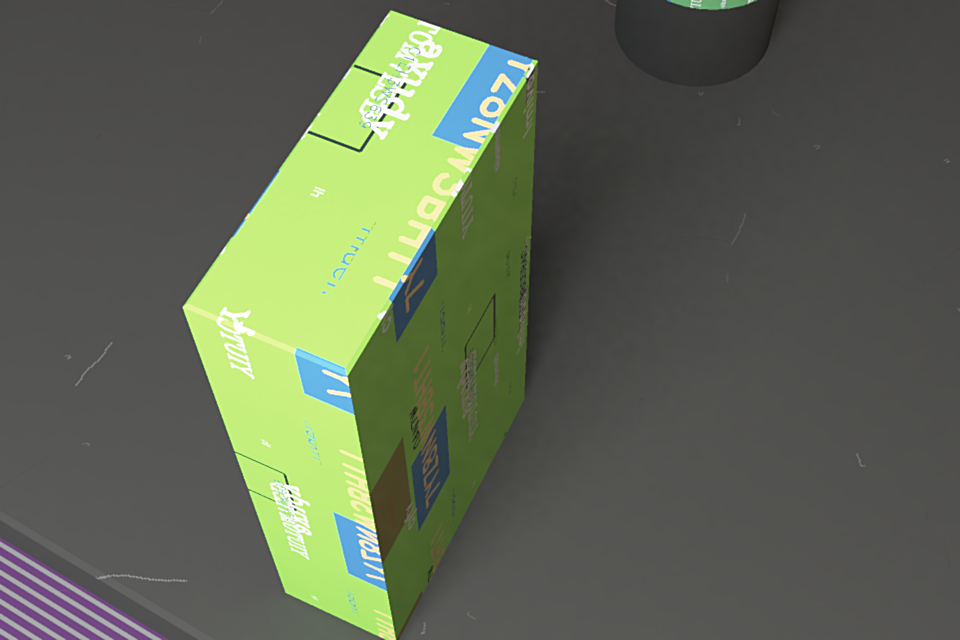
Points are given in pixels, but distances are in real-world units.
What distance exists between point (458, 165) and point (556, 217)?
192mm

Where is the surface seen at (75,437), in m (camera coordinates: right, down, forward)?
(-0.129, 0.037, 0.431)

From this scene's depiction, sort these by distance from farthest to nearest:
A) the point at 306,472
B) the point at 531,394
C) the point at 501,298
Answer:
the point at 531,394 → the point at 501,298 → the point at 306,472

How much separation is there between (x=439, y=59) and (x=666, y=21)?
0.20 m

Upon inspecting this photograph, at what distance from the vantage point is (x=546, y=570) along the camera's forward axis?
0.41 m

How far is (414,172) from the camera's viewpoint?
0.935 ft

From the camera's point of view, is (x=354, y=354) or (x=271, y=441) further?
(x=271, y=441)

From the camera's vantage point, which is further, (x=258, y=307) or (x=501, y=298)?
(x=501, y=298)

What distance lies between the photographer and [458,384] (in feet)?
1.13

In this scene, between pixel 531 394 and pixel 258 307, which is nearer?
pixel 258 307

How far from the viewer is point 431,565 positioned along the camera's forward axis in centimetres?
39.7

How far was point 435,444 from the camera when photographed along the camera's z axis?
0.35m

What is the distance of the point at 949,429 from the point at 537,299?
0.14 meters

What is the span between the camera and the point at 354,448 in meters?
0.29

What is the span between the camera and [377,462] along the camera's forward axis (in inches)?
11.90

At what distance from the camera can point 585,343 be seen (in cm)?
44.8

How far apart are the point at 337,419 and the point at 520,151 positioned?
81 millimetres

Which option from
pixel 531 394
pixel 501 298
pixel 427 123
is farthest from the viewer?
pixel 531 394

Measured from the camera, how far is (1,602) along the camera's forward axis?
1.31m

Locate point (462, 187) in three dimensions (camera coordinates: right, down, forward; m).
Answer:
(-0.004, -0.028, 0.285)

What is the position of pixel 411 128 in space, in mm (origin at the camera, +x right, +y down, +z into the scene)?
(-15, -41, 291)

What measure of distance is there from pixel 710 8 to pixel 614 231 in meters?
0.09

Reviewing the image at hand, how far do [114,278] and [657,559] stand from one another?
206mm
